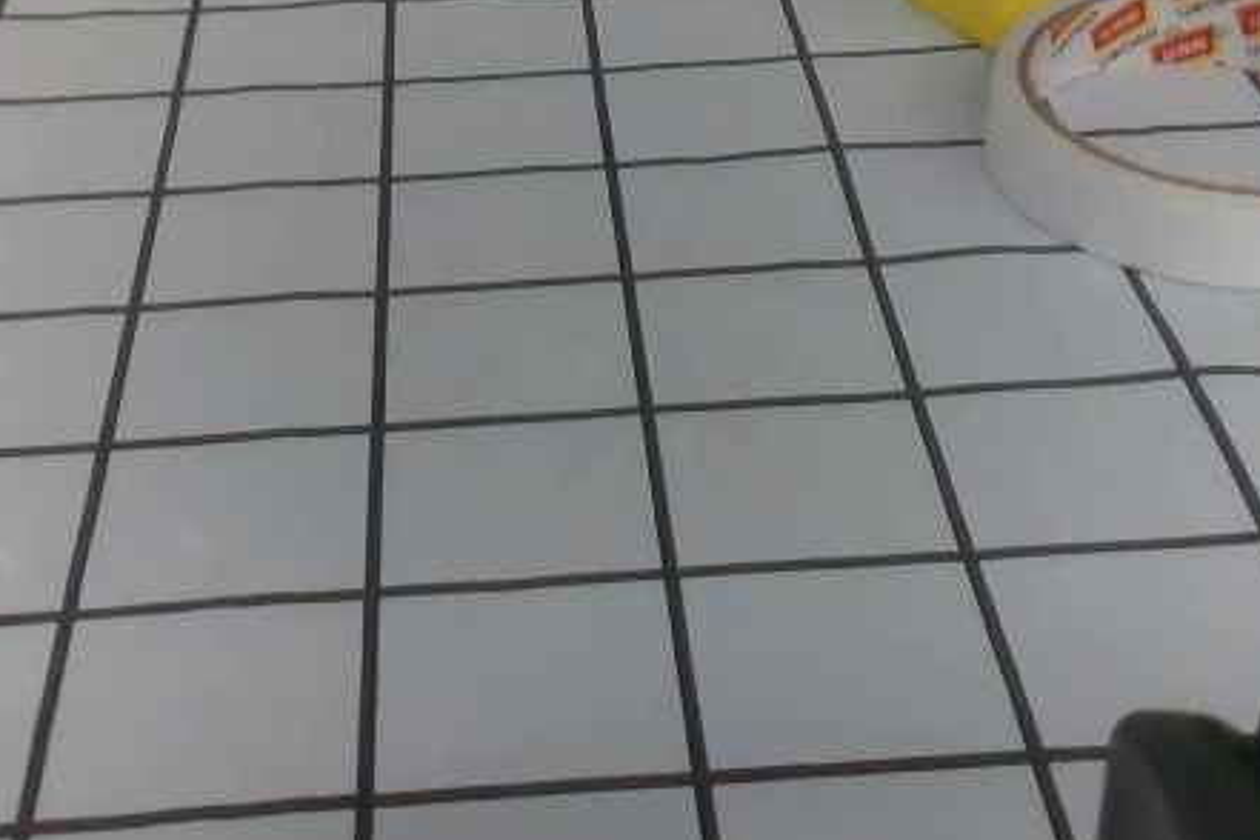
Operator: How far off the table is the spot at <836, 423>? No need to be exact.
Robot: 0 centimeters.
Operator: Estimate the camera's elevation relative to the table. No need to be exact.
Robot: 21 centimeters.
